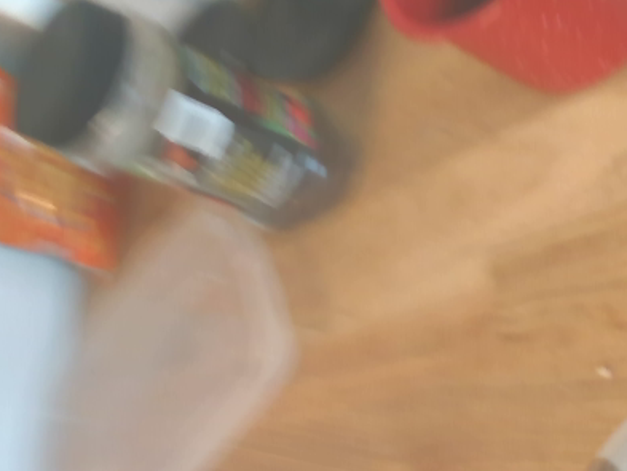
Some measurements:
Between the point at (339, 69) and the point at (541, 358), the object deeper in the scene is the point at (339, 69).
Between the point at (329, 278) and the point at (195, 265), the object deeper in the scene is the point at (195, 265).
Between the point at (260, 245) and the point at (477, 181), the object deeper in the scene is the point at (260, 245).
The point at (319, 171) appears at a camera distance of 465 mm.
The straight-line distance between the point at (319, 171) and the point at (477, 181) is 83 mm.
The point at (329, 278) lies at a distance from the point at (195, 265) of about 116 mm.
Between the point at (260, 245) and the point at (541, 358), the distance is 188 mm.
